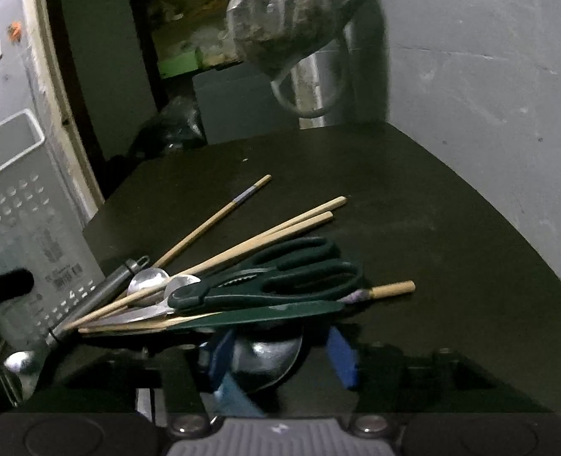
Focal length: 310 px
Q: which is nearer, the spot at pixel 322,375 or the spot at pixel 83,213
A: the spot at pixel 322,375
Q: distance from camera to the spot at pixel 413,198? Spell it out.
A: two hundred eighty-five millimetres
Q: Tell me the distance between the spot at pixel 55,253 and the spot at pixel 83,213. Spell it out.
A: eight hundred fifty-nine millimetres
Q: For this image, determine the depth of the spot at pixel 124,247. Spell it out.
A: two hundred ninety-nine millimetres
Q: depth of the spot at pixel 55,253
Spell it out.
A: one hundred eighty-eight millimetres
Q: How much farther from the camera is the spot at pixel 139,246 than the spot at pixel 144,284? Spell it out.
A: eighty-five millimetres
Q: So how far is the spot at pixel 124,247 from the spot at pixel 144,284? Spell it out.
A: one hundred twelve millimetres
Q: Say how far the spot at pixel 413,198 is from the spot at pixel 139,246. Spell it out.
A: two hundred seventy-nine millimetres
